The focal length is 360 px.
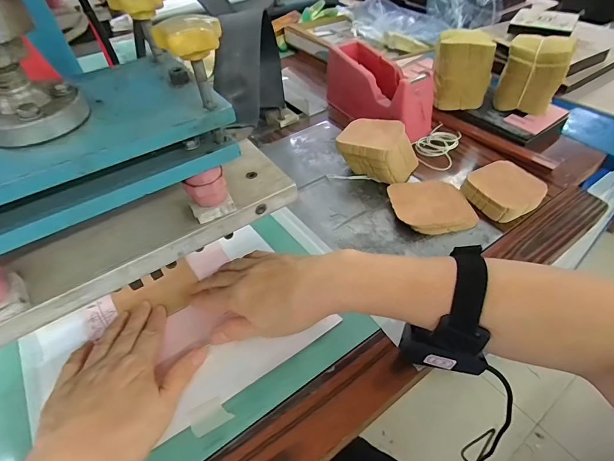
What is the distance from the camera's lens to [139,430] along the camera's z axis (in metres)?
0.26

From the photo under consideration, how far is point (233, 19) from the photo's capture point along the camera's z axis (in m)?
0.51

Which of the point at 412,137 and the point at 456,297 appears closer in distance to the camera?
the point at 456,297

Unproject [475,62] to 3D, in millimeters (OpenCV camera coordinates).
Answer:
(249, -245, 529)

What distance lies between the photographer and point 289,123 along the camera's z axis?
2.038ft

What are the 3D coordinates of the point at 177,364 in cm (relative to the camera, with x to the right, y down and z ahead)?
(-11.0, 11.5, 31.4)

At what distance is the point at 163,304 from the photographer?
380 millimetres

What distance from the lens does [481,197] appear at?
17.30 inches

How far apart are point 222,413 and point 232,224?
0.16 meters

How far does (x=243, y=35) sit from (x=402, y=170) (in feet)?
0.87

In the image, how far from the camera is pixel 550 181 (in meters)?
0.47

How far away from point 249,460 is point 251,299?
12.3 centimetres

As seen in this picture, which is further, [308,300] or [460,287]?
[308,300]

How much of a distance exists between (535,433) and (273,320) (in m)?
1.02

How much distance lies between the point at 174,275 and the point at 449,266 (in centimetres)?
29.3

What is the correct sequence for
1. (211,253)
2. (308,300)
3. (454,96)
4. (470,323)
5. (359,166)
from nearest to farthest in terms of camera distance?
(470,323)
(308,300)
(211,253)
(359,166)
(454,96)

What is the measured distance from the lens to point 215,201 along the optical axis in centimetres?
30.2

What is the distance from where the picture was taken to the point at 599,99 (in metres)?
0.81

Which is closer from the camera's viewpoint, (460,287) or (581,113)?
(460,287)

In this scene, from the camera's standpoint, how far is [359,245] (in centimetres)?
41.9

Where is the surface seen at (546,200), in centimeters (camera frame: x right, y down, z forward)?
(31.0, -3.8, 44.5)

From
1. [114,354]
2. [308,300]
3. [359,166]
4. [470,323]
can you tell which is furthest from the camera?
[359,166]

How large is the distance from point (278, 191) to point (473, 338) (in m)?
0.20
